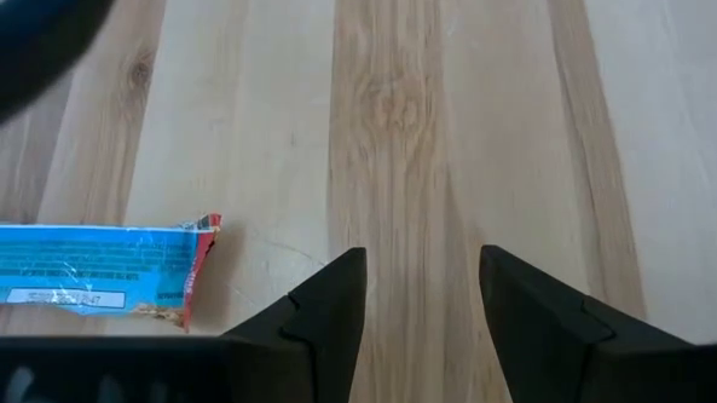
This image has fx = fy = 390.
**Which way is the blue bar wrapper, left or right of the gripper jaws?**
Left

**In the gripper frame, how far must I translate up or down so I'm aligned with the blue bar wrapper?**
1.7 centimetres down

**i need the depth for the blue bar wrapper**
About 14.0 centimetres

